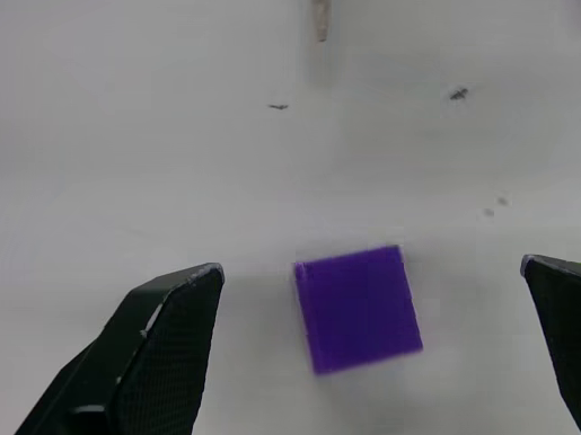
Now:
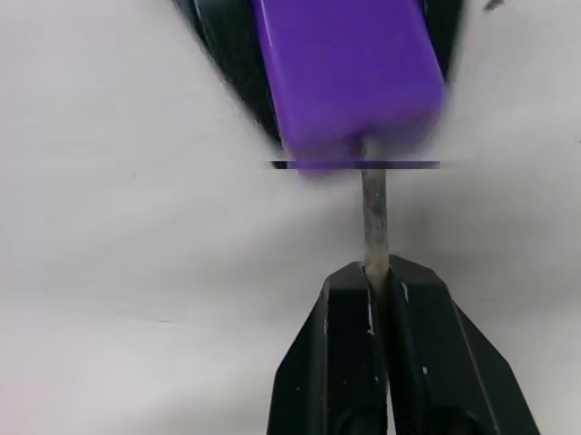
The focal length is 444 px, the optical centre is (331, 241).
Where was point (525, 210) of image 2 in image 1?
[442, 240]
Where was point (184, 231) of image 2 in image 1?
[192, 174]
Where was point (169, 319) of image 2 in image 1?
[159, 233]
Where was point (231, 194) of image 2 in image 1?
[236, 159]
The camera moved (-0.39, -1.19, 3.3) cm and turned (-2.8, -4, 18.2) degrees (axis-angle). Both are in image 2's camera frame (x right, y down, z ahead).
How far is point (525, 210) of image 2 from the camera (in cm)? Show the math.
In image 1: (442, 240)
Lens distortion: small
With the camera's turn undone = (442, 240) rotated by (2.8, 4, -18.2) degrees = (466, 178)
Disparity in x = 466 - 525 = -59 px
Pixels from centre = 466 - 331 = 135 px
Depth = (focal length * move right - pixels from centre * move ahead) / disparity = (444 * (-0.39) - 135 * 3.3) / (-59) = (-173.16 - 445.5) / (-59) = -618.66 / (-59) = 10.5 cm
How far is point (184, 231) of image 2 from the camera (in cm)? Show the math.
In image 1: (192, 174)
Lens distortion: small
With the camera's turn undone = (192, 174) rotated by (2.8, 4, -18.2) degrees = (207, 195)
Disparity in y = 195 - 231 = -36 px
Pixels from centre = 195 - 241 = -46 px
Depth = (focal length * move down - pixels from centre * move ahead) / disparity = (444 * (-1.19) - (-46) * 3.3) / (-36) = (-528.36 - (-151.8)) / (-36) = -376.56 / (-36) = 10.5 cm
